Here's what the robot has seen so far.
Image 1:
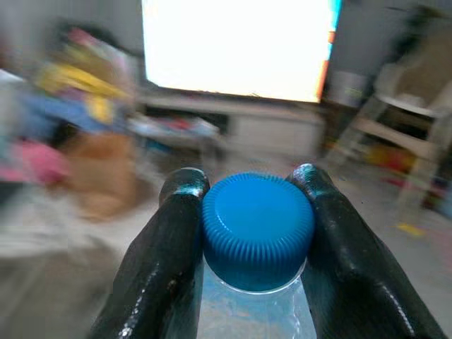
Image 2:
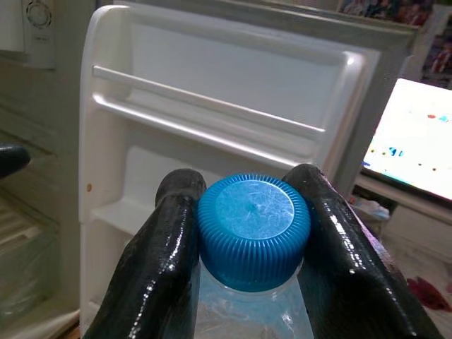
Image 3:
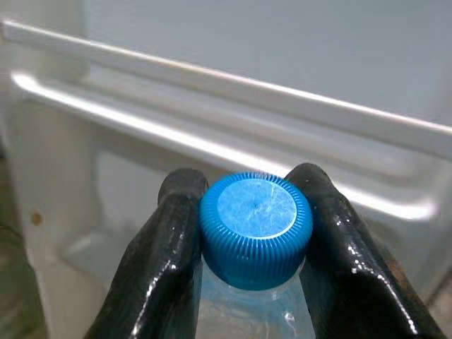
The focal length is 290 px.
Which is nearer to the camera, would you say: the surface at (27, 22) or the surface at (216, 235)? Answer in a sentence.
The surface at (216, 235) is closest.
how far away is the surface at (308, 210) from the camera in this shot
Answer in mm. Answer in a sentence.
The camera is 73 mm from the surface at (308, 210).
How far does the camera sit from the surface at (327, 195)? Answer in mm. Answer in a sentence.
The camera is 75 mm from the surface at (327, 195).
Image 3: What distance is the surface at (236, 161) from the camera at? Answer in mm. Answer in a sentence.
Its depth is about 202 mm.
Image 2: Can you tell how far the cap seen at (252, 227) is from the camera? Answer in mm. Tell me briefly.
Somewhere near 69 mm.
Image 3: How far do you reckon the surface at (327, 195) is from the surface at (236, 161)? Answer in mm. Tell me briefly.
approx 129 mm
